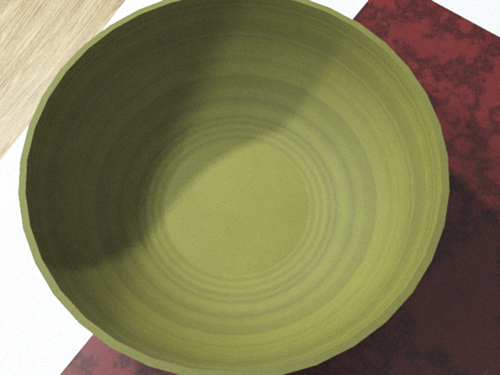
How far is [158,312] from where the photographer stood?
27.1 centimetres

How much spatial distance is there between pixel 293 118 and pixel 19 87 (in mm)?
872

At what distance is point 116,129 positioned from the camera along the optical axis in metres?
0.30

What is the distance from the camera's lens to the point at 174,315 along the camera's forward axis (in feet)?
0.90

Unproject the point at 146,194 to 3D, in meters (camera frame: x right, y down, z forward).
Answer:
(-0.051, 0.003, 0.307)

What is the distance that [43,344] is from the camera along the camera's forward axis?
11.18 inches

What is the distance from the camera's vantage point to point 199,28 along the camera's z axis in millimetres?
303

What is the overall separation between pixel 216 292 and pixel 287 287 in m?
0.03

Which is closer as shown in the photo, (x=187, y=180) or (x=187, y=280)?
(x=187, y=280)

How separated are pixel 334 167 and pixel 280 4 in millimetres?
82

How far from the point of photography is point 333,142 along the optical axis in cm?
31.0

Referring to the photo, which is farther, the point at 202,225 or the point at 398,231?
the point at 202,225

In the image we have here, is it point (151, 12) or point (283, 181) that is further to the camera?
point (283, 181)

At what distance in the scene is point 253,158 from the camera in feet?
1.03

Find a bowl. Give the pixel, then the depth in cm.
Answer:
(233,185), 31.0 cm

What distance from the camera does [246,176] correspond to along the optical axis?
0.31m

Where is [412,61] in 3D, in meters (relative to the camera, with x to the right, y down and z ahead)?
(0.089, -0.069, 0.342)

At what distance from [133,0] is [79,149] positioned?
0.12 meters
